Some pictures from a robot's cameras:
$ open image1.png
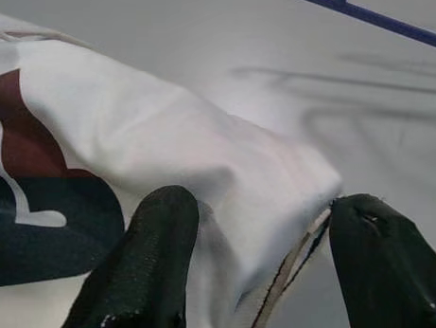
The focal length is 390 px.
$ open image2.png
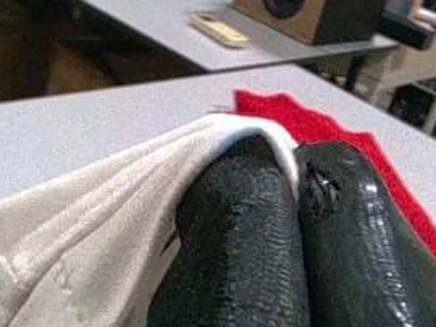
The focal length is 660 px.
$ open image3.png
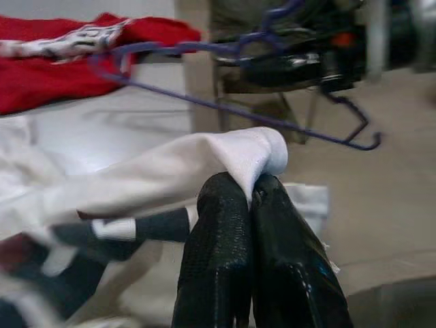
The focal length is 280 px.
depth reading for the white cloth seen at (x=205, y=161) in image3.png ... 10 centimetres.
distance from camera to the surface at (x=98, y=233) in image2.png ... 9 centimetres.
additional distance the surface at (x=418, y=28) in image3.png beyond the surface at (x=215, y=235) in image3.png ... 13 centimetres.
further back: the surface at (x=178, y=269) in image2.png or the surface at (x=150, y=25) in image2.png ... The surface at (x=150, y=25) in image2.png.
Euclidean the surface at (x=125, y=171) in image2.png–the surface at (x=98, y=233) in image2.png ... 1 centimetre.
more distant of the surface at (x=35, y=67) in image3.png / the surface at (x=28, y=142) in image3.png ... The surface at (x=35, y=67) in image3.png.
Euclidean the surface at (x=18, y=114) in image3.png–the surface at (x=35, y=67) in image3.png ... 10 centimetres.
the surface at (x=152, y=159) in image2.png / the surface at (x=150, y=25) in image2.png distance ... 103 centimetres.
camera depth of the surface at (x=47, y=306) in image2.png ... 9 centimetres.
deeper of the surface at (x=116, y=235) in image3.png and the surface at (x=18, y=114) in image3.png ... The surface at (x=18, y=114) in image3.png.
